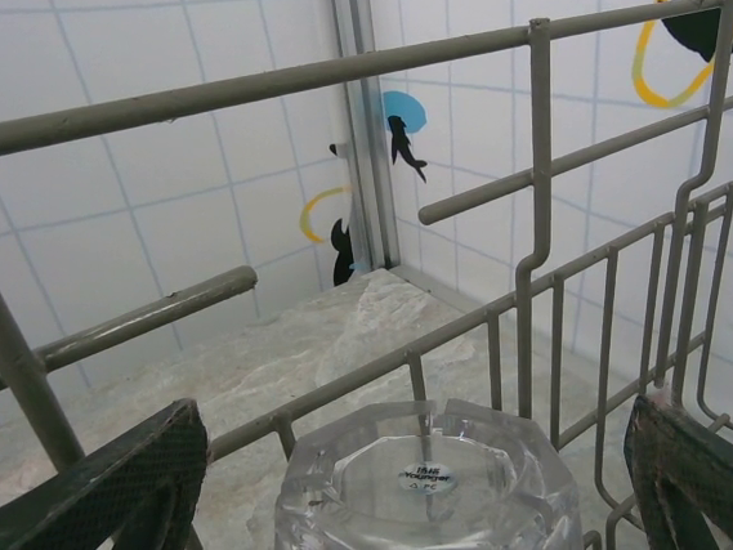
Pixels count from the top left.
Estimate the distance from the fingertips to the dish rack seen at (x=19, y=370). Something like 6.7 centimeters.
